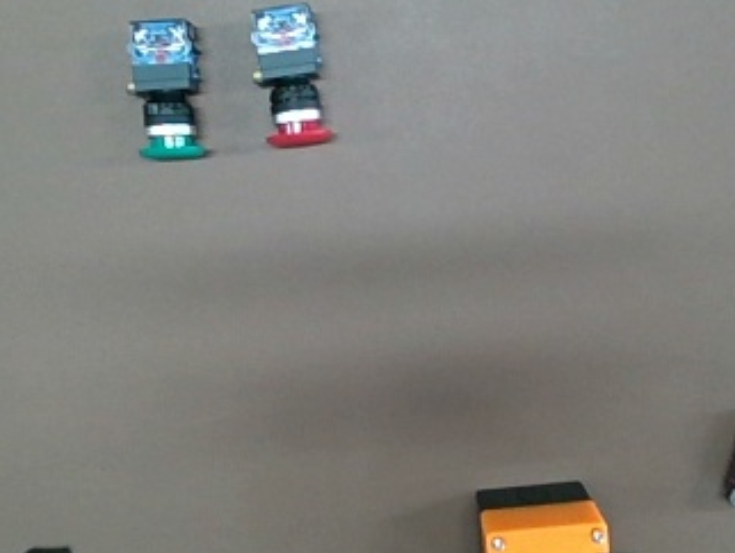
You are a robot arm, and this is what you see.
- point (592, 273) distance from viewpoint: 55 cm
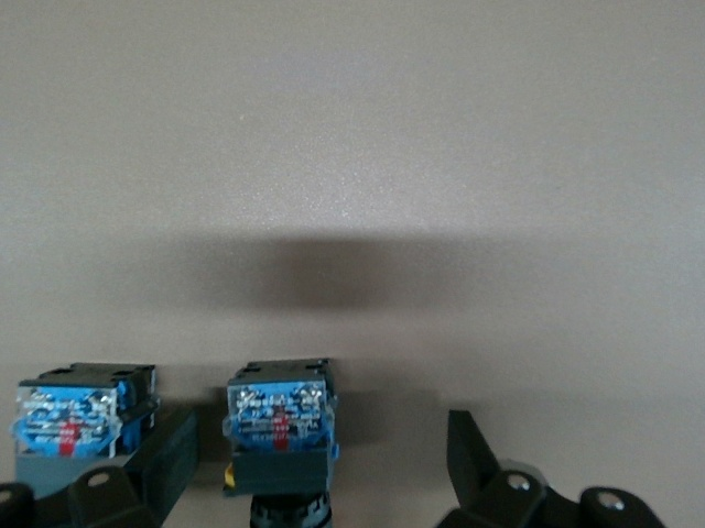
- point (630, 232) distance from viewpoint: 17 cm
